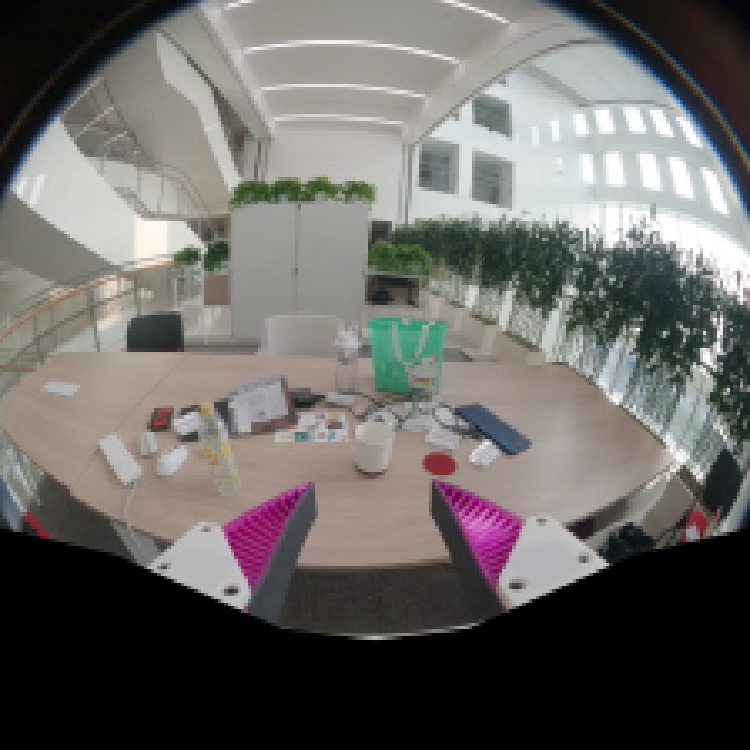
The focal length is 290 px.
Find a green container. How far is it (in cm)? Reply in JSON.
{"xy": [406, 356], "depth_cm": 99.9}
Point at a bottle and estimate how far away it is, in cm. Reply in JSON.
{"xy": [212, 430], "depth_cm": 48.4}
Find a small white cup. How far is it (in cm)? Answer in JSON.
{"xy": [376, 433], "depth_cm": 69.8}
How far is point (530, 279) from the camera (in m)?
2.983
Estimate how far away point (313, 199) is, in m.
2.864
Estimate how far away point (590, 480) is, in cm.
63.0
